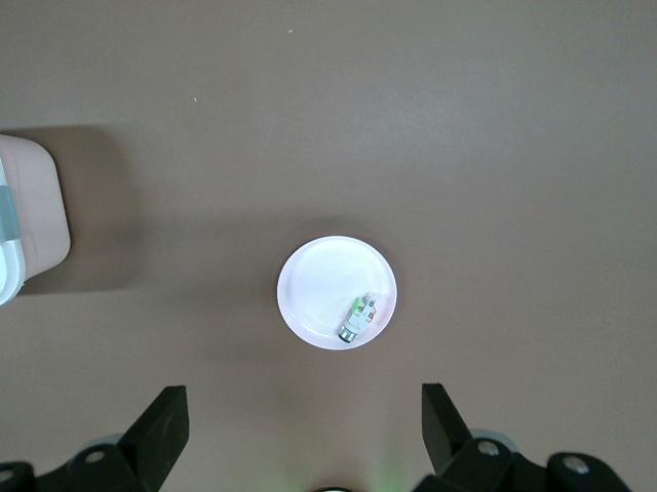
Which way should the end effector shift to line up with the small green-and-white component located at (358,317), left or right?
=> Right.
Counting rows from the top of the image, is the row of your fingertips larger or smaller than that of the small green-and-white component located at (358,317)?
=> Larger.
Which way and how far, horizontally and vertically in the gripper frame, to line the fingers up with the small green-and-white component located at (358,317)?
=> Right: 57 millimeters, down: 96 millimeters.
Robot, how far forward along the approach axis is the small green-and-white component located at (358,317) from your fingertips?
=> 430 millimeters.
